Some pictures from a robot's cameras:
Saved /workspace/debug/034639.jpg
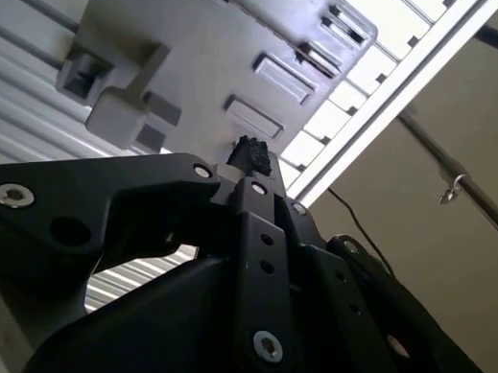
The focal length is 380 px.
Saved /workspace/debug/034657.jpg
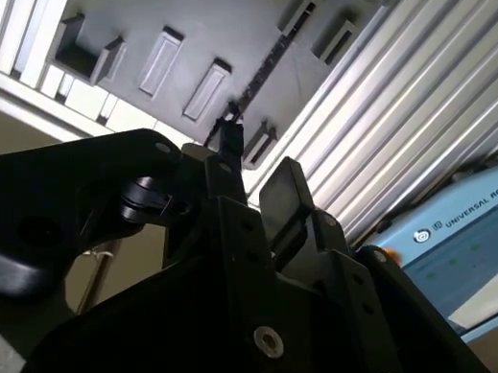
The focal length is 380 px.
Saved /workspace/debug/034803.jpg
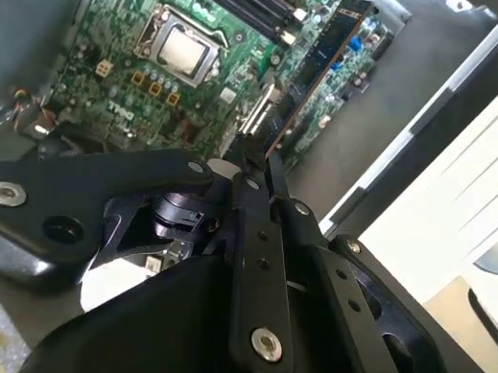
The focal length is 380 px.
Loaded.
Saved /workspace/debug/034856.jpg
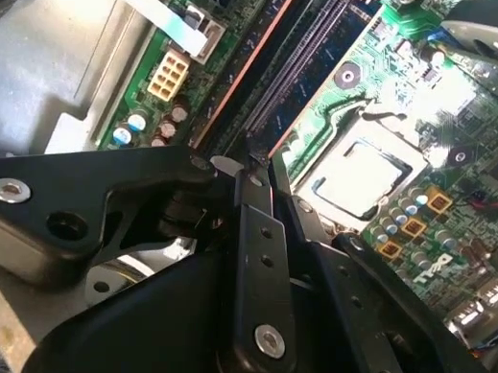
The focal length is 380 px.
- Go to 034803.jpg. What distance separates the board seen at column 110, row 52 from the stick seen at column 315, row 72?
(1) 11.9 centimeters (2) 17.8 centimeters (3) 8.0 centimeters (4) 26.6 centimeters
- 4
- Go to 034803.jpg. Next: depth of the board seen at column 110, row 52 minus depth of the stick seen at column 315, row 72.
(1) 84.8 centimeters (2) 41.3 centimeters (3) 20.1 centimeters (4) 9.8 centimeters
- 3
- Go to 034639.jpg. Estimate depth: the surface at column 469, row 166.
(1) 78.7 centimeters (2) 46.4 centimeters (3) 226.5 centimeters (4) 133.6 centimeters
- 4
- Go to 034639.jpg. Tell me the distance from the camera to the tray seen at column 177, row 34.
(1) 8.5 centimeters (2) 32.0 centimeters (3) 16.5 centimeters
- 2
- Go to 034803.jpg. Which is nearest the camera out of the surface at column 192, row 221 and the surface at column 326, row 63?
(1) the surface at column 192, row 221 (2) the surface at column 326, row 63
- 1
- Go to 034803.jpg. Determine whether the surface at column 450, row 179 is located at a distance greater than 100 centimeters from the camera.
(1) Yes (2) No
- 2
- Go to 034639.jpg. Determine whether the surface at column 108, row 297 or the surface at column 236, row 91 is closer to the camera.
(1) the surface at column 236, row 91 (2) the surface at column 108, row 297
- 1
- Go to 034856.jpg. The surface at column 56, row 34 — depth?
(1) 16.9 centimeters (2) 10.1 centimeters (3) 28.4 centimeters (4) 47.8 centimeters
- 1
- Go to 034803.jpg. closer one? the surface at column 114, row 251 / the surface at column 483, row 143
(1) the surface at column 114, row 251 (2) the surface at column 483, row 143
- 1
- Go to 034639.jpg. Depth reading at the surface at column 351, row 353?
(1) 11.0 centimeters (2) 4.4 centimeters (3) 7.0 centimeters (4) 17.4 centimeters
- 3
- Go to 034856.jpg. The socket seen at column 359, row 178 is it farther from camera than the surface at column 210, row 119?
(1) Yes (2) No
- 1
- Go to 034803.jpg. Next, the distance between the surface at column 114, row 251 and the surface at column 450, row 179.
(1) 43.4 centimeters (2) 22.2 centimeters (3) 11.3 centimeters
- 1
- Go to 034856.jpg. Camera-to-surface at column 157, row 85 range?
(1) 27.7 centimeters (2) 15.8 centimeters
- 2
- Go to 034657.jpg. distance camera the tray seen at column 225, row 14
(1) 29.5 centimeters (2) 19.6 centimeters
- 1
